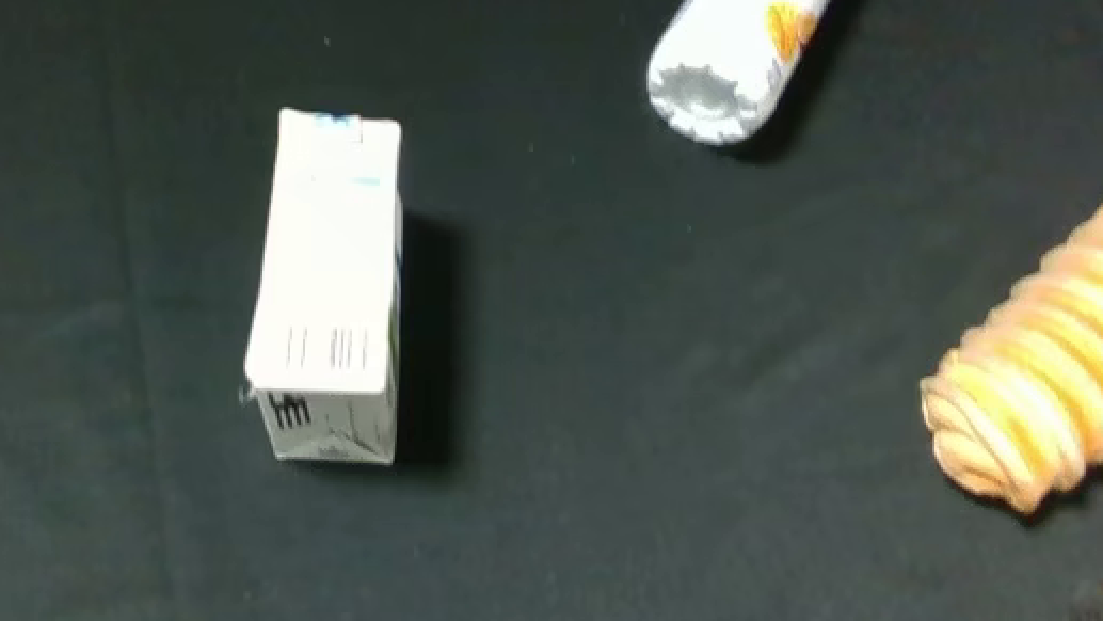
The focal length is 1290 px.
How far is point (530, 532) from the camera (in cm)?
44.1
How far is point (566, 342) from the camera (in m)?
0.474
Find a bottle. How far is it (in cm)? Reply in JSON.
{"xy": [773, 1], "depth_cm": 48.6}
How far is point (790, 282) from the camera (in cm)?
48.9
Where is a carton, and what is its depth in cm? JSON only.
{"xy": [325, 284], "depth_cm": 40.6}
